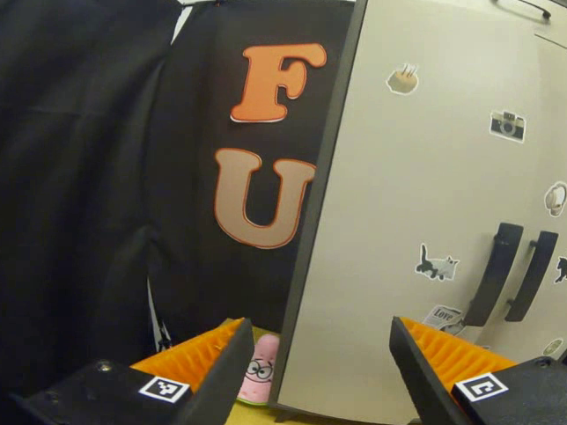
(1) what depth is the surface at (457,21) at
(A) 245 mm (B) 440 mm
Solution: (A) 245 mm
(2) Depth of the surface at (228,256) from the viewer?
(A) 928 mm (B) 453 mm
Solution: (A) 928 mm
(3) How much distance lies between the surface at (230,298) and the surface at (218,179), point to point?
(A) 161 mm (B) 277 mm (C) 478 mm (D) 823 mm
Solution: (C) 478 mm
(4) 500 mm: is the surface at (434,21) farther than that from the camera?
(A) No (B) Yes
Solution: (A) No
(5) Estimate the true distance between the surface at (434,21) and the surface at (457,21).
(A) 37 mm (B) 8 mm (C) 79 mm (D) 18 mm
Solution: (A) 37 mm
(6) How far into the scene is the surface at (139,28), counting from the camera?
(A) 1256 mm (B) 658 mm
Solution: (B) 658 mm
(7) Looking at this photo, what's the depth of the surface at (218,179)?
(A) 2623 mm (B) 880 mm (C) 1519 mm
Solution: (B) 880 mm
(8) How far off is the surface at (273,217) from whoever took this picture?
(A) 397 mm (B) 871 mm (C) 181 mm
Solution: (B) 871 mm
